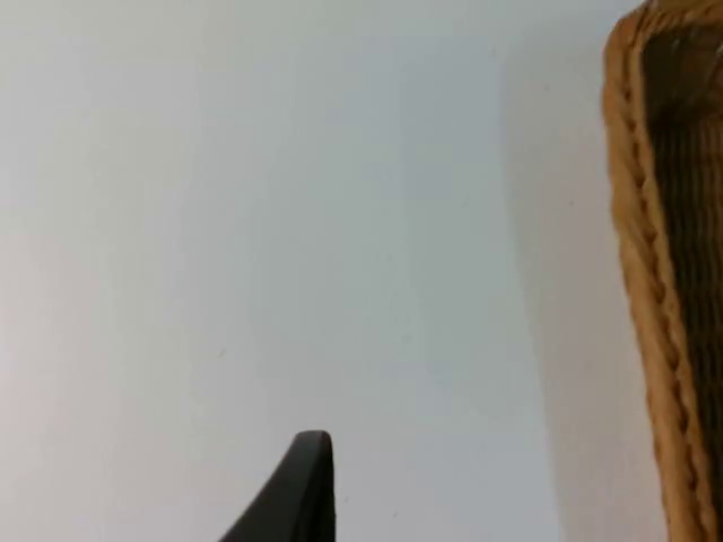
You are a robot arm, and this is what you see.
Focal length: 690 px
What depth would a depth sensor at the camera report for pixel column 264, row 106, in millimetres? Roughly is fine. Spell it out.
Three hundred fifty-three millimetres

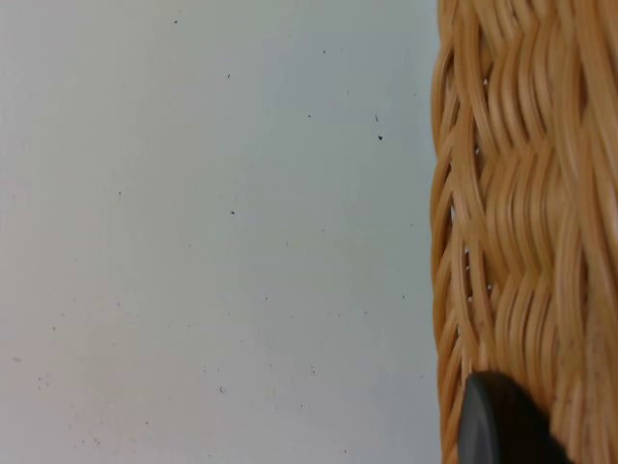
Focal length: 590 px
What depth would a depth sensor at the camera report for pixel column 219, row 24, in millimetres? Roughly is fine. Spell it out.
Two hundred eighty-seven millimetres

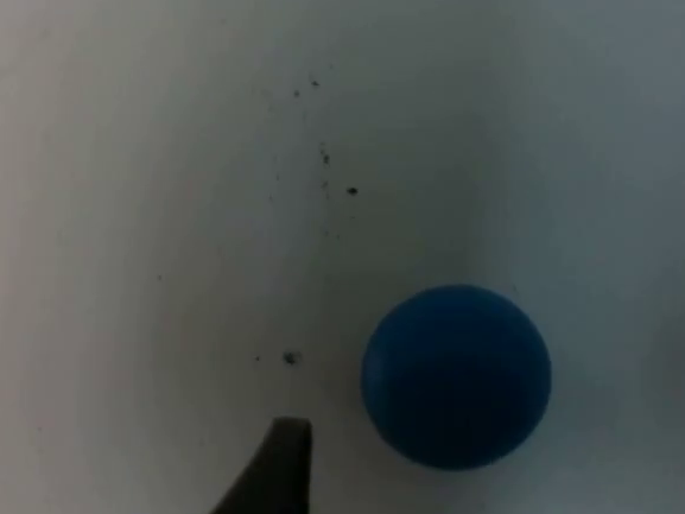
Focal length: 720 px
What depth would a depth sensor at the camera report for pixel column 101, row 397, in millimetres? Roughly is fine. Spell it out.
One hundred eighty-eight millimetres

